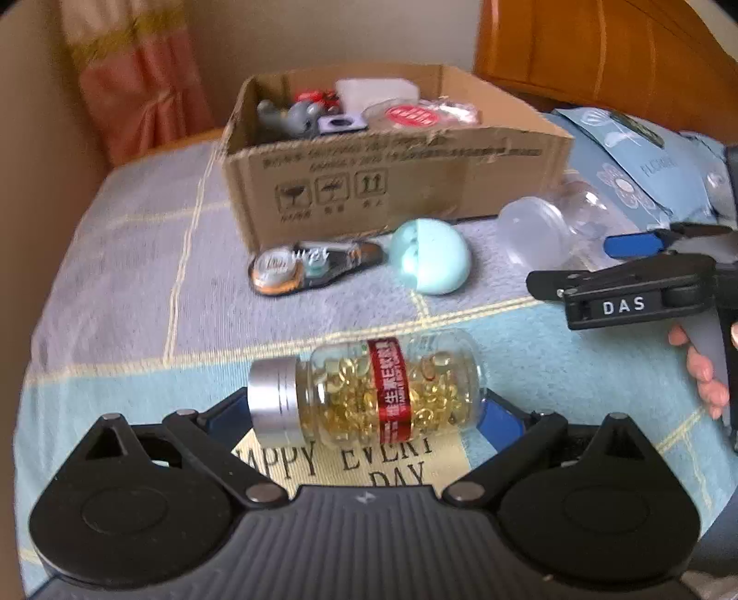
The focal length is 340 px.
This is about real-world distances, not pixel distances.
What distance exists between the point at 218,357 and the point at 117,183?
0.968 feet

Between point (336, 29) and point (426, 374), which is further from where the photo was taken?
point (336, 29)

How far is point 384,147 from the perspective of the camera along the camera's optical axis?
0.18 meters

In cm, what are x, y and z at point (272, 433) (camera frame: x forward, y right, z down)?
(11.8, -3.4, 4.5)

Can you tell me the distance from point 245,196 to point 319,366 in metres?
0.12

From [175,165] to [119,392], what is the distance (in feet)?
0.88

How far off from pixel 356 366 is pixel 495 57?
0.84m

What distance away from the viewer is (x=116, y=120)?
46.0 centimetres

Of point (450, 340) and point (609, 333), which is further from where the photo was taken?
point (609, 333)

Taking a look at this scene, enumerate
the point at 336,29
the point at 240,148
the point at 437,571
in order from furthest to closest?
the point at 336,29
the point at 240,148
the point at 437,571

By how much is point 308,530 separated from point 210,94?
3.277 ft

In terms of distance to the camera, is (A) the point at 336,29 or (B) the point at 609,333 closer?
(B) the point at 609,333

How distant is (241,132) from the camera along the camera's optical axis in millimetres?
224

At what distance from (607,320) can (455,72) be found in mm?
360

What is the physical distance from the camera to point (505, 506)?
0.05m

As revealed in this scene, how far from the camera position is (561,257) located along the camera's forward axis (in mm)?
186

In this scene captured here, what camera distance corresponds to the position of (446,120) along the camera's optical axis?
251 millimetres

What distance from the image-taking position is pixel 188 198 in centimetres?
27.3

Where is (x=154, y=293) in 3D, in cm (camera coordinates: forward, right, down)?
(20.6, -14.6, -1.2)

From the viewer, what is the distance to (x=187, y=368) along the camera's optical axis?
17.4 cm

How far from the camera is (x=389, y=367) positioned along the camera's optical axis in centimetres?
12.4

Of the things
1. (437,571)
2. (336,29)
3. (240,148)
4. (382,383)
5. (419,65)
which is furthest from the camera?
(336,29)

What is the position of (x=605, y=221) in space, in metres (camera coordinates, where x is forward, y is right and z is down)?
(0.267, 0.233, -0.086)
